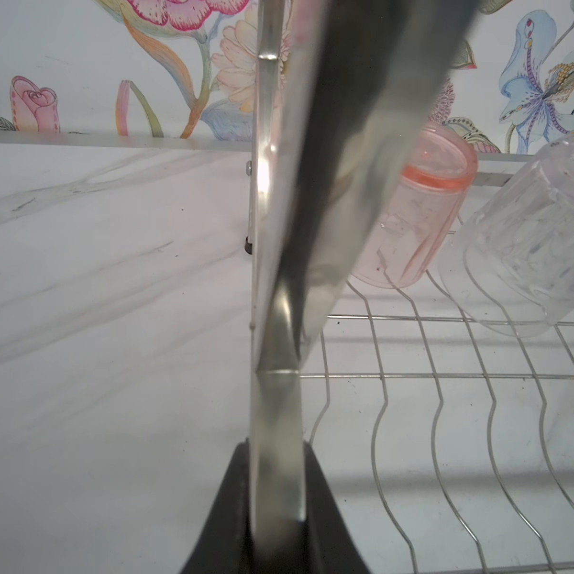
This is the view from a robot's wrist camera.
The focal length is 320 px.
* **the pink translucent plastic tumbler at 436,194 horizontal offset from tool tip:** right 3.5 in
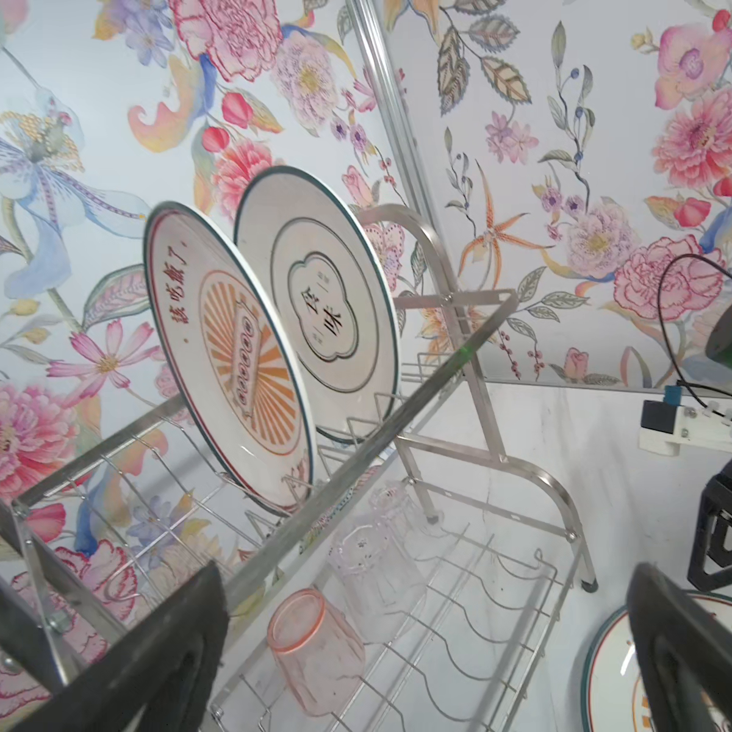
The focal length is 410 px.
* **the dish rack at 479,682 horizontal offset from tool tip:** right 2.1 in
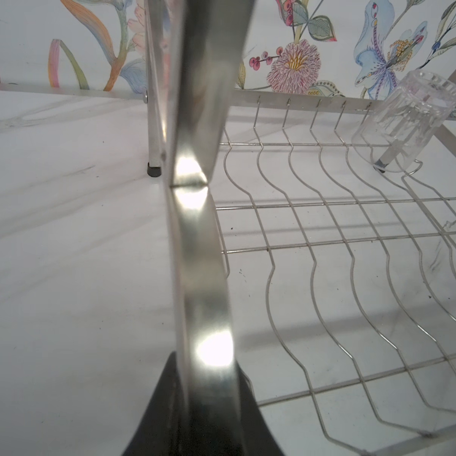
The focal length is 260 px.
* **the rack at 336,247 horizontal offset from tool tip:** right 5.4 in
